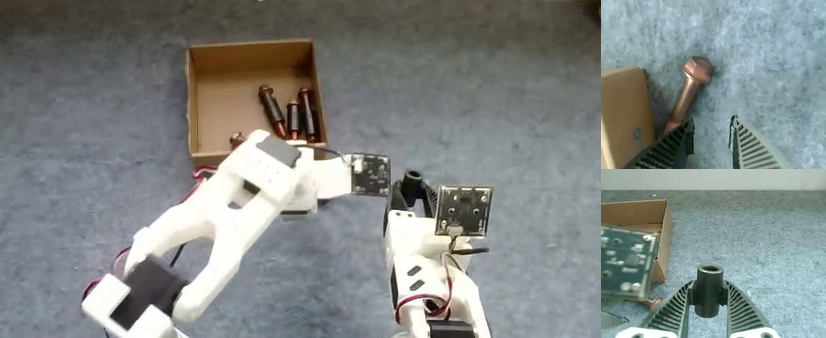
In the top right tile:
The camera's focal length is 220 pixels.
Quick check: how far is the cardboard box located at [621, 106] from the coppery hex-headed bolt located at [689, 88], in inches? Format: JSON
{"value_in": 1.6}

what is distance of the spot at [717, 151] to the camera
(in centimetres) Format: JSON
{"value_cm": 15.5}

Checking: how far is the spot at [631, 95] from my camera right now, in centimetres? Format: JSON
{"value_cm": 13.2}

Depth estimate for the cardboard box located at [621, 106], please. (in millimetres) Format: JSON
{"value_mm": 121}

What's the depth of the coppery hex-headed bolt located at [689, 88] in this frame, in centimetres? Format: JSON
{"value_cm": 13.6}

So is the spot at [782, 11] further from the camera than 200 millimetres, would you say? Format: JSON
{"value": false}

